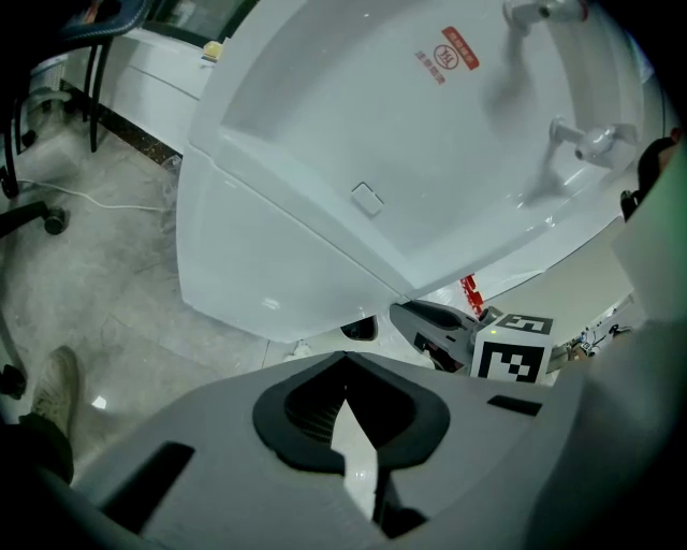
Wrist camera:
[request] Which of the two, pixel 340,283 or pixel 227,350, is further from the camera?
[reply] Pixel 227,350 is deeper.
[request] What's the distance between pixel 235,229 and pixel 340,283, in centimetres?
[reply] About 12.0 cm, straight-line.
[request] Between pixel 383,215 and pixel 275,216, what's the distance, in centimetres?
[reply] Approximately 9.8 cm.
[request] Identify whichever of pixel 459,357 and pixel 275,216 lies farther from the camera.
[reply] Pixel 459,357, it's more distant.
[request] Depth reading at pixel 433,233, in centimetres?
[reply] I'd estimate 16.1 cm.
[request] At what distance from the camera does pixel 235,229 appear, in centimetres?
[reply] Close to 12.9 cm.
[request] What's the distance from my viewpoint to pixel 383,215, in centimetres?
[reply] 15.0 cm or so.
